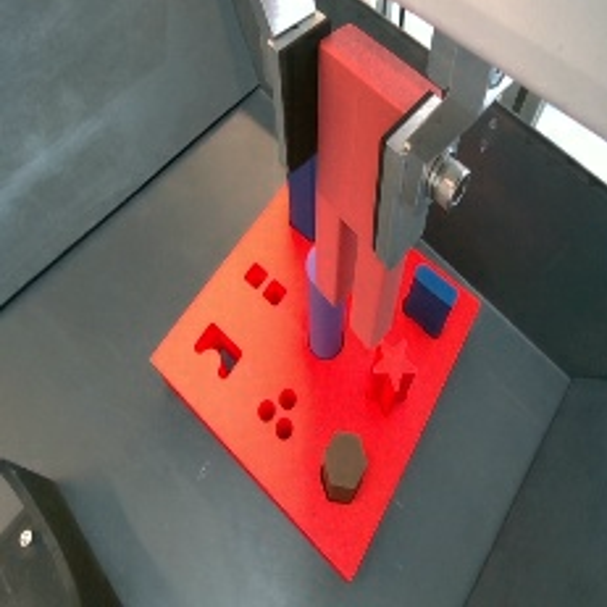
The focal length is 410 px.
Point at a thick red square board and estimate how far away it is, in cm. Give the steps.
Position in the image: (264, 327)
Opposite edges: (183, 315), (418, 437)
Apparent size = sqrt((418 - 183)^2 + (437 - 315)^2) = 265 px
Physical size: about 23.6 cm
Depth = focal length * physical size / apparent size = 410 * 23.6 / 265 = 36.5 cm
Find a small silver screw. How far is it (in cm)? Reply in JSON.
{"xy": [27, 537], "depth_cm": 35.6}
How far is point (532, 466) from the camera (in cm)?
39.5
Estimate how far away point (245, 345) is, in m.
0.388
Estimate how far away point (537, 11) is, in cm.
6.4
